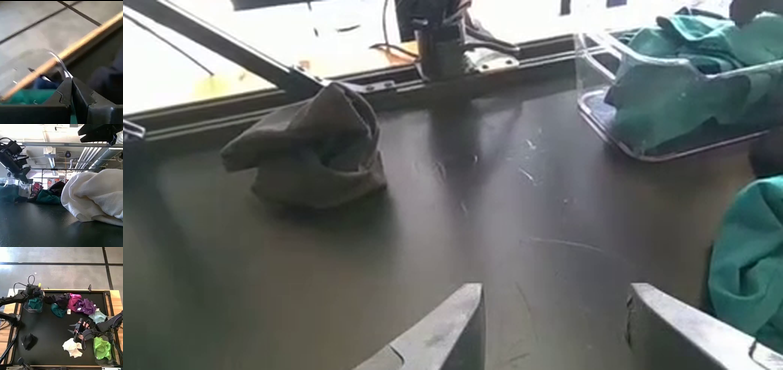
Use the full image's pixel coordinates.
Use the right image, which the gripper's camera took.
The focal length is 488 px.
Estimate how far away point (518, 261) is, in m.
0.372
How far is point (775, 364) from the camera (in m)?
0.067
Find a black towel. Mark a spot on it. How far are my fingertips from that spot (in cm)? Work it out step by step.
Where the fingertips would meet: pixel (563, 302), depth ≈ 10.9 cm
Black towel: pixel (313, 144), depth ≈ 38.9 cm
Ahead = object depth − fingertip depth = 38.9 − 10.9 = 28.0 cm
Right of the fingertips ≈ -17.4 cm
Down from the fingertips ≈ -7.9 cm
Total distance = √(ahead² + right² + down²) = √(28.0² + (-17.4)² + (-7.9)²) = 33.9 cm
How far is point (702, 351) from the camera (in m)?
0.072
